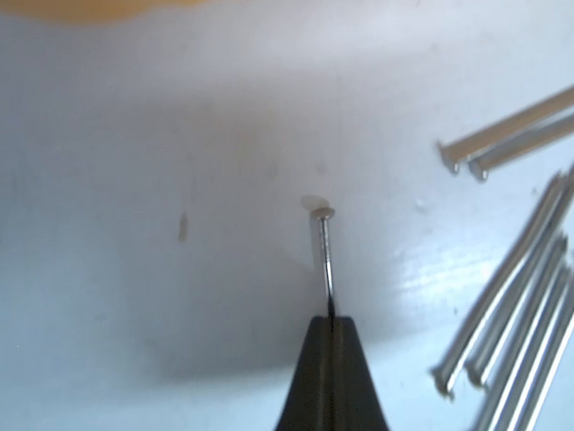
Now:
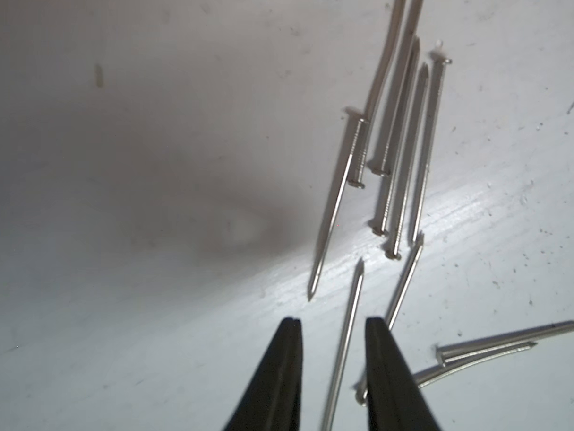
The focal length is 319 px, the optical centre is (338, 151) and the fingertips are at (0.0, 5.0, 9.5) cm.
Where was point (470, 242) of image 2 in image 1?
out of view
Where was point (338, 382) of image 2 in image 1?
out of view
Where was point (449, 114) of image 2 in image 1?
out of view
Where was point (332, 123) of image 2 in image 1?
[440, 315]
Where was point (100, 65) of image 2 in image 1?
[187, 216]
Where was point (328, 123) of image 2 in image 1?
[435, 314]
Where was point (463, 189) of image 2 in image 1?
out of view
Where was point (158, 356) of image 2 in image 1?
out of view
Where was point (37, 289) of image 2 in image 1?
out of view
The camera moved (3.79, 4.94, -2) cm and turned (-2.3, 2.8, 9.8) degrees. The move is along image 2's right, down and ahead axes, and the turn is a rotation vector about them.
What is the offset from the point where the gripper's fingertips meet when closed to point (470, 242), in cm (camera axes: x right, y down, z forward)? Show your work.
In image 1: out of view, so can't triangulate
Depth ≈ 14.2 cm
Right of the camera ≈ 5.9 cm
Down from the camera ≈ 3.8 cm
From the fingertips = (right, down, depth) − fingertips = (5.9, 3.8, 14.2) − (0.0, 5.0, 9.5) = (5.9, -1.2, 4.7) cm
Between the fingers? no
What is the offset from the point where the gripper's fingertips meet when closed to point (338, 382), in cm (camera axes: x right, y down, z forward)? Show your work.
In image 1: out of view, so can't triangulate
Depth ≈ 14.0 cm
Right of the camera ≈ 0.0 cm
Down from the camera ≈ 9.5 cm
From the fingertips = (right, down, depth) − fingertips = (0.0, 9.5, 14.0) − (0.0, 5.0, 9.5) = (0.0, 4.5, 4.5) cm
Between the fingers? no
